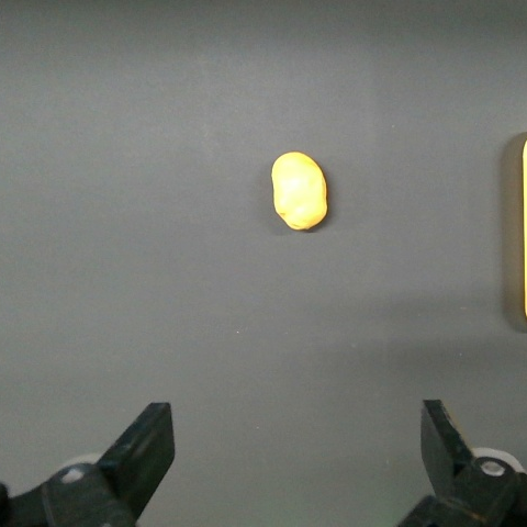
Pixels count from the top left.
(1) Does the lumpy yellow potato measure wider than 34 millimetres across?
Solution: Yes.
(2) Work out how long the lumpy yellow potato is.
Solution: 92 millimetres.
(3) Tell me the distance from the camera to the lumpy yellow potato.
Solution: 499 millimetres.
